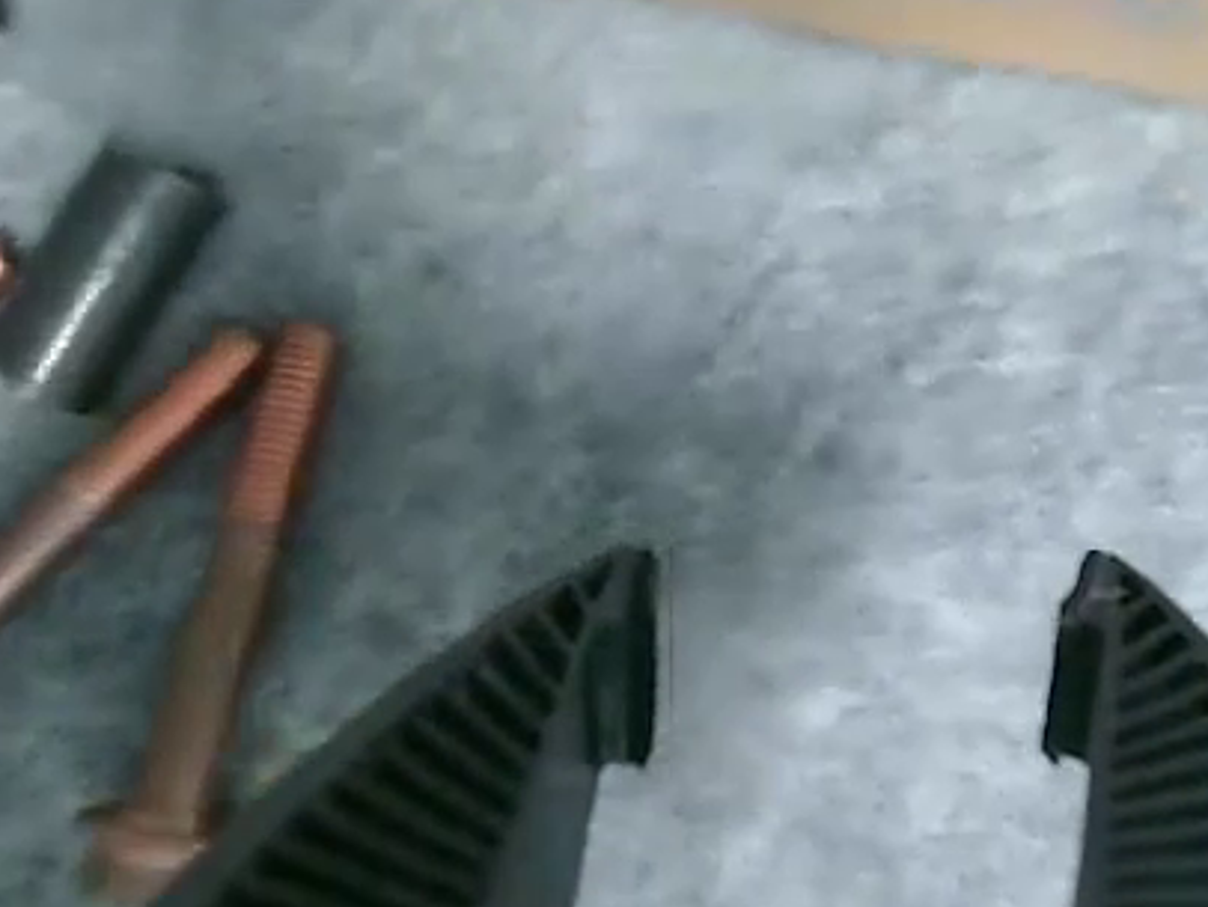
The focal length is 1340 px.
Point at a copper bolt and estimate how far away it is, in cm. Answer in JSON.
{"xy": [153, 834], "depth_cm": 16.4}
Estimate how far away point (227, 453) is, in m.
0.183
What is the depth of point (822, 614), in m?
0.170
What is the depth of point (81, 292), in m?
0.182
